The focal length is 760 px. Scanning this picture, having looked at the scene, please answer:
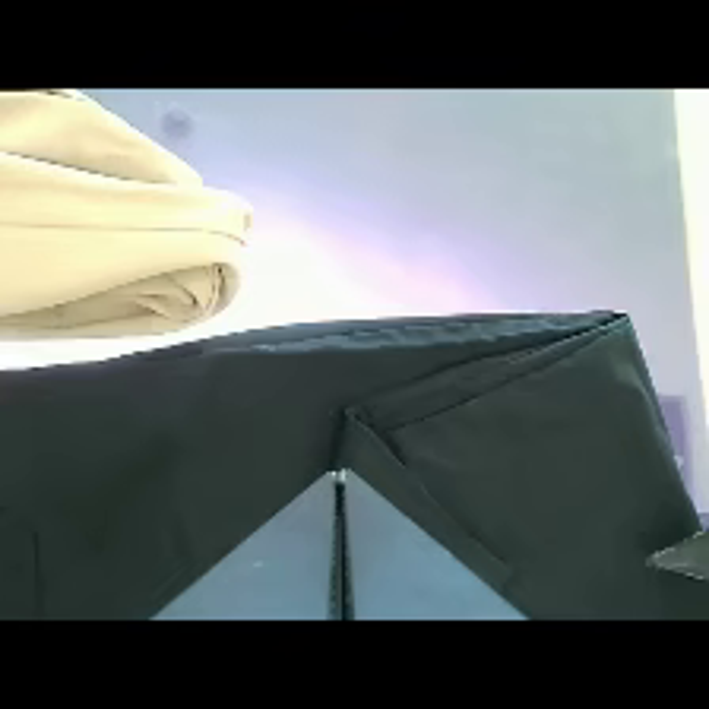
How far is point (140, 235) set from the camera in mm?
398

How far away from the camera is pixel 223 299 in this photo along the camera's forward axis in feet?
1.452

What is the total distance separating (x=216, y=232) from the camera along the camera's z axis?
1.354 feet

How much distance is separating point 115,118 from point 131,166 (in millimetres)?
30

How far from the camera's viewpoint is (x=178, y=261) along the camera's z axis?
40.2 cm

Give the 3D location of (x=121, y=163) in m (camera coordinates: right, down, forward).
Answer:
(-0.114, -0.112, 0.415)

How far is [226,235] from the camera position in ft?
1.368

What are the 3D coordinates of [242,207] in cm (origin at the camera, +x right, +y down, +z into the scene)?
(-5.1, -9.2, 43.6)

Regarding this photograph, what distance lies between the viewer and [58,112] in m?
0.411

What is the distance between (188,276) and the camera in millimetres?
418

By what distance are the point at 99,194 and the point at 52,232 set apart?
32mm

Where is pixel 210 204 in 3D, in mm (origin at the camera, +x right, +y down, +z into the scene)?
(-66, -90, 419)

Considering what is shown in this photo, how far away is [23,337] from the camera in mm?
415

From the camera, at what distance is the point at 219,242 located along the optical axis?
41.3 cm

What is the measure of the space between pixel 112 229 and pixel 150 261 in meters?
0.025

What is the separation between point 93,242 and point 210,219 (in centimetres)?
6.3
